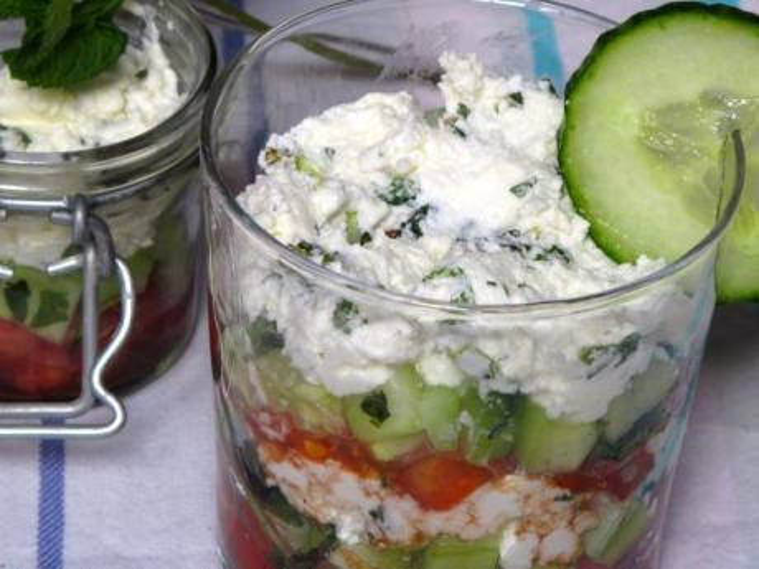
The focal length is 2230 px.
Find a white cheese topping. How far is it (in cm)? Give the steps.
Location: (444, 246)
Edges: (263, 157), (652, 348)
Span in the image = √((652 - 263)² + (348 - 157)²) = 433 px
Actual span ≈ 6.6 cm
Depth = focal length × actual span / span in the image = 2230 × 6.6 / 433 = 34.0 cm
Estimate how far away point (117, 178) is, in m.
0.40
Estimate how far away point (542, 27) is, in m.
0.38
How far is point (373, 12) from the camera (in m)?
0.38
